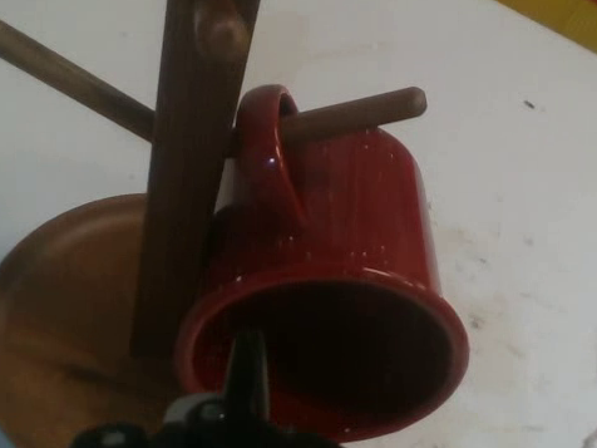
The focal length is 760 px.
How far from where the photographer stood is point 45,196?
1.290 feet

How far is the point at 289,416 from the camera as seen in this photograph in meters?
0.299

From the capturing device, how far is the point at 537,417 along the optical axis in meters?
0.375

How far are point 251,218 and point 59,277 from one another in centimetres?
13.2

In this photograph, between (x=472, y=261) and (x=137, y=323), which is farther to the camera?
(x=472, y=261)

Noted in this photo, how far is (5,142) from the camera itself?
1.343ft

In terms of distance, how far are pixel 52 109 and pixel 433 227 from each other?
0.227m

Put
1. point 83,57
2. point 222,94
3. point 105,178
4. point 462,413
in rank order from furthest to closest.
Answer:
point 83,57 > point 105,178 > point 462,413 > point 222,94

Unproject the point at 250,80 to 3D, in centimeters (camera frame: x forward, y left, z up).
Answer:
(48.3, 3.1, 9.2)

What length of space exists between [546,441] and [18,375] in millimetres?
243

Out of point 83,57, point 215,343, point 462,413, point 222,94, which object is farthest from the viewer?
point 83,57

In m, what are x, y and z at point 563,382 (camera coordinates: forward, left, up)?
(0.391, -0.135, -0.081)

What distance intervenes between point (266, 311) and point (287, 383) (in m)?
0.034

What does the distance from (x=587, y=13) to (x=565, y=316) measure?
0.535 metres

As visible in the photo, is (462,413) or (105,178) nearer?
(462,413)

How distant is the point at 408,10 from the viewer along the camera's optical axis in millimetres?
566

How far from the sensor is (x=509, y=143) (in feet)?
1.631

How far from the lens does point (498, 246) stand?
0.438 m

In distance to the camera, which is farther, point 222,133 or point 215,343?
point 215,343

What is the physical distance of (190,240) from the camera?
27.1cm

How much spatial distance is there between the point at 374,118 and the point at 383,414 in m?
0.117

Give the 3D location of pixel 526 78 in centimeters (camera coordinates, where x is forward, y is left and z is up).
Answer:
(54.5, -16.3, 10.5)

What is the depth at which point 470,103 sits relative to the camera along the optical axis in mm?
514
